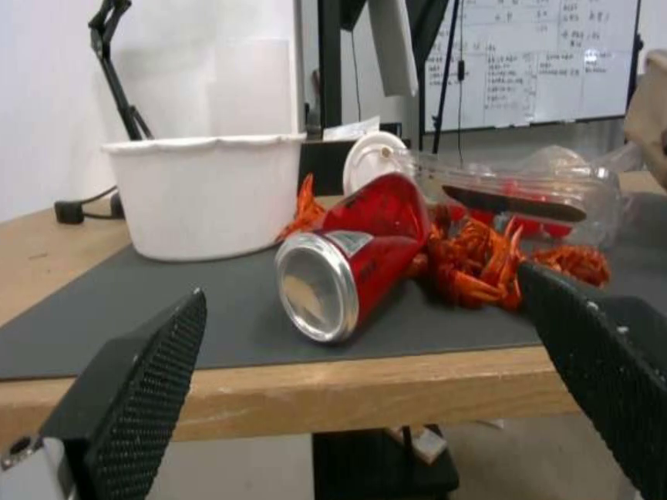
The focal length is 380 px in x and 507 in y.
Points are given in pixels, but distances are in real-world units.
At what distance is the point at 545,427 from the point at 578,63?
187.6 centimetres

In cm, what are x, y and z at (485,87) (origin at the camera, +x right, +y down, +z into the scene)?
(96.8, -77.9, 242.6)

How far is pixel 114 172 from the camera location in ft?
1.242

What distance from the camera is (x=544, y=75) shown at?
7.929ft

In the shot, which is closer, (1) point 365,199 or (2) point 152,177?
(1) point 365,199

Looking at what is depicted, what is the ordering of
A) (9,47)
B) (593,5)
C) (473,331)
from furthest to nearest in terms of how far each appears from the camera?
(593,5) > (9,47) > (473,331)

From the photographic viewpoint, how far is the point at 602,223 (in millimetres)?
311

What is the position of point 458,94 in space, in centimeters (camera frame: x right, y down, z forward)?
(79.8, -74.8, 243.3)

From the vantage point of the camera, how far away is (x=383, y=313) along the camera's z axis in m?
0.262

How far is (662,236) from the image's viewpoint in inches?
15.74

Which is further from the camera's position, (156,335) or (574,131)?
(574,131)

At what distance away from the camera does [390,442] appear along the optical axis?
4.068 feet

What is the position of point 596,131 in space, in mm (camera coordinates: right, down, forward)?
(1816, -616, 2626)

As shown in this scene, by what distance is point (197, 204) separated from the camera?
14.28 inches

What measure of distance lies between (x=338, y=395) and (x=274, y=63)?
64.6cm

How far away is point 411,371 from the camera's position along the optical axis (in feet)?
0.663

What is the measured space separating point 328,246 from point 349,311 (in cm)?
2.9

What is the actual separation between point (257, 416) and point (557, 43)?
2.816 meters

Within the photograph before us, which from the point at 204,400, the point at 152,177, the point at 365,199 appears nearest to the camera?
the point at 204,400

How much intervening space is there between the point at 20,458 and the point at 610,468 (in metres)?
1.583

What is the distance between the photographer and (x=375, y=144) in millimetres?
465

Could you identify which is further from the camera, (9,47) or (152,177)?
(9,47)

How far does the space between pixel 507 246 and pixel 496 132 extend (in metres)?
2.612
